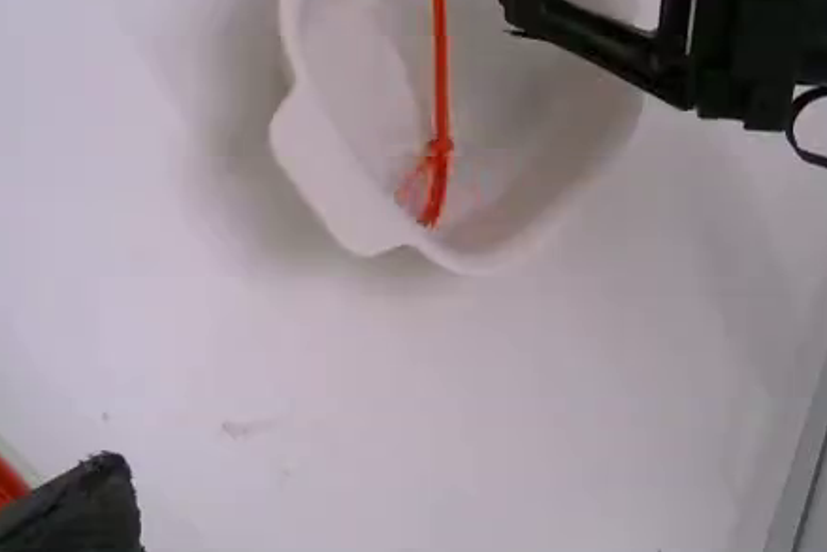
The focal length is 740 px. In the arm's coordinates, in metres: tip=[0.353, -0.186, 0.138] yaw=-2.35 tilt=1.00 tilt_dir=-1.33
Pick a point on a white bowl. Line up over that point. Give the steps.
White bowl: pixel (298, 121)
Where the gripper would land: (138, 491)
Offset right in the image ≈ 0.020 m
Offset up in the image ≈ 0.111 m
Image right, in the arm's axes = (cos(yaw), sin(yaw)) = (cos(-2.35), sin(-2.35)) = (-0.703, -0.711)
Image up, in the arm's axes = (-sin(yaw), cos(yaw)) = (0.711, -0.703)
Move = offset right * image right + offset up * image up = 0.020 * (-0.703, -0.711) + 0.111 * (0.711, -0.703) = (0.065, -0.092) m
New position = tip + move = (0.353, -0.186) + (0.065, -0.092) = (0.418, -0.278) m
Length of the move = sqrt(0.065^2 + (-0.092)^2) = 0.113 m
Lined up already (within 0.02 m)? 0.113 >= 0.02, so no
